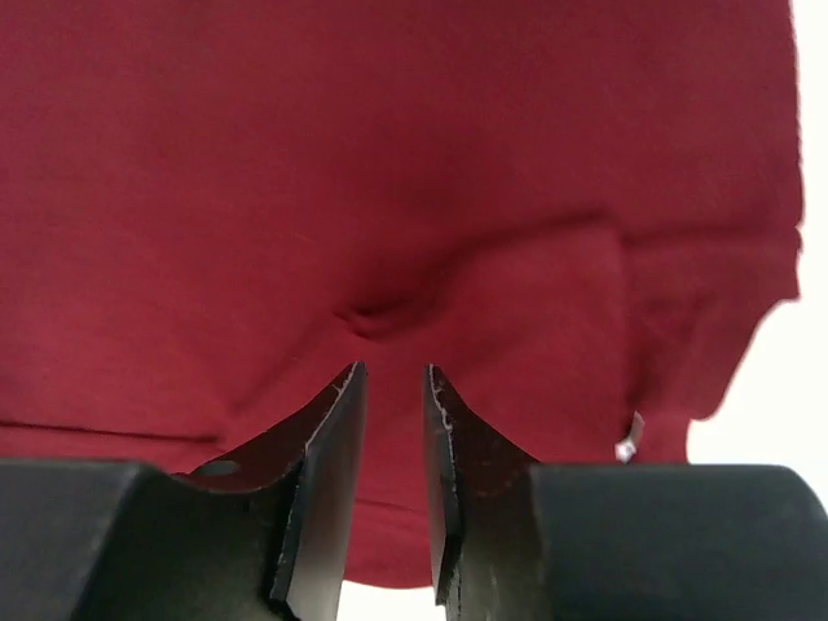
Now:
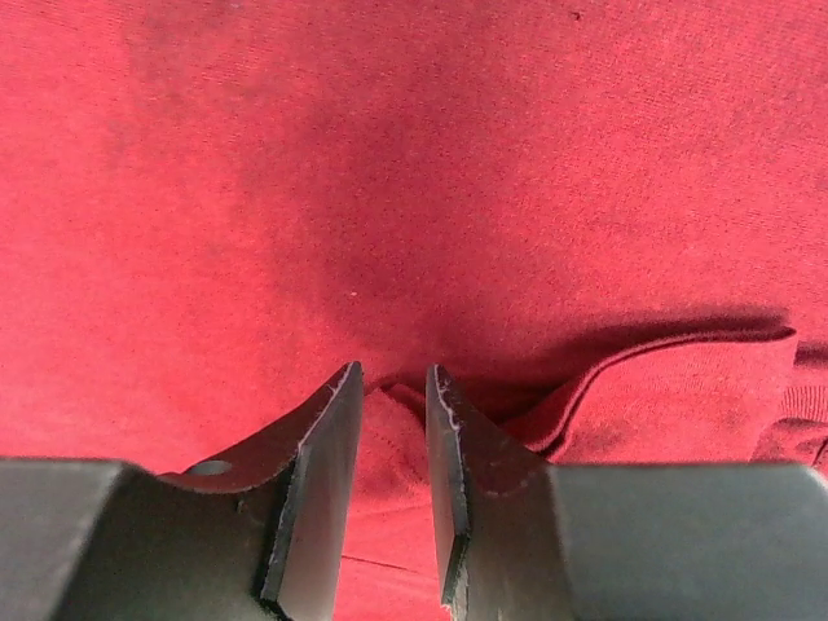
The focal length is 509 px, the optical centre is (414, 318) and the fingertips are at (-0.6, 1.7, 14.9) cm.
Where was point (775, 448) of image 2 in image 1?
[645, 330]
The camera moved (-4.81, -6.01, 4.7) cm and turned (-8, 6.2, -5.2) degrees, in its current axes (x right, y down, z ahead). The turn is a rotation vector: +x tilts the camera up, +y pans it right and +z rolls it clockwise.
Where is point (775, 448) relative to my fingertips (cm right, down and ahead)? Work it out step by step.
Same point in image 1: (645, 330)
Lens distortion: small
With the camera's turn undone = (645, 330) rotated by (8, -6.2, 5.2) degrees = (583, 277)
Shift in x = 583 - 775 = -192 px
Pixels from centre = 583 - 414 = 169 px
Depth = (focal length * move right - pixels from centre * move ahead) / shift = (509 * (-4.81) - 169 * 4.7) / (-192) = (-2448.29 - 794.3) / (-192) = -3242.59 / (-192) = 16.9 cm
Right of the camera: about 12.2 cm
Down from the camera: about 4.4 cm
From the fingertips = (right, down, depth) - fingertips = (12.2, 4.4, 16.9) - (-0.6, 1.7, 14.9) = (12.8, 2.7, 2.0) cm
Is that point where the fingertips would close? no
